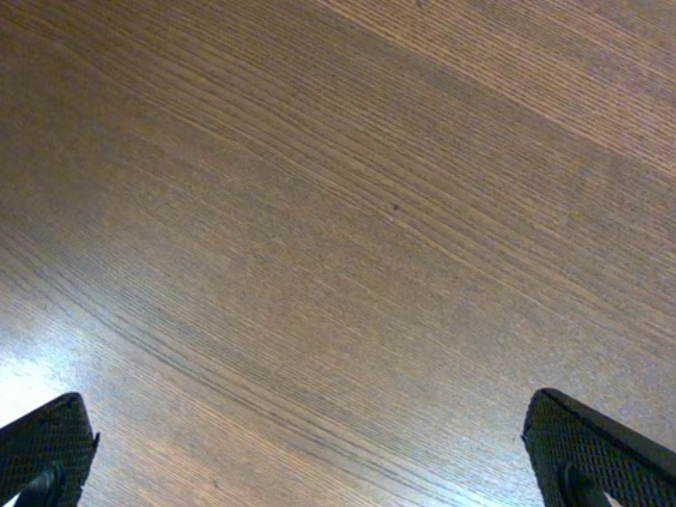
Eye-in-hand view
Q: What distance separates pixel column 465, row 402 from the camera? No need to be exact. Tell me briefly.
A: I'd estimate 31cm.
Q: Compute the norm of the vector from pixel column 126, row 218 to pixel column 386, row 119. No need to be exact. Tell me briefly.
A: approx 19cm
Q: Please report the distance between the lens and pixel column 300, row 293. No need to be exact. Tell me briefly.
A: That's 31cm.
